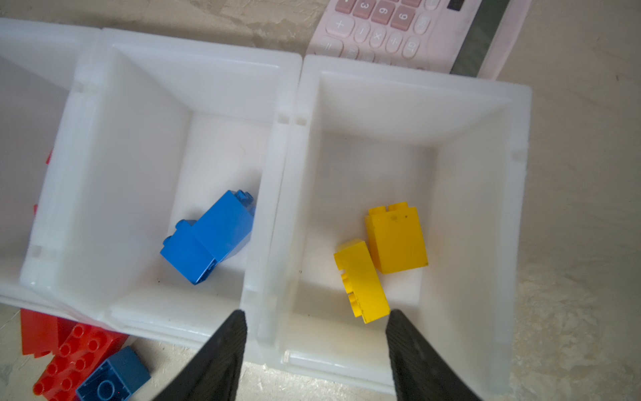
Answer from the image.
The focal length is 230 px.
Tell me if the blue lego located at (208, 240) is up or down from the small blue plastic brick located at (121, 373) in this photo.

Up

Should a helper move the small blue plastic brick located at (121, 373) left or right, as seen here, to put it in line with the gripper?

Right

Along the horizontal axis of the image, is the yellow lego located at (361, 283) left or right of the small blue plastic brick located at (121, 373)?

Right

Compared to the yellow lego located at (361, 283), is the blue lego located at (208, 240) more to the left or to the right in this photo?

Left

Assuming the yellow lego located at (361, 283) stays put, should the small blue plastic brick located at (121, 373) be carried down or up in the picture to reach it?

Up

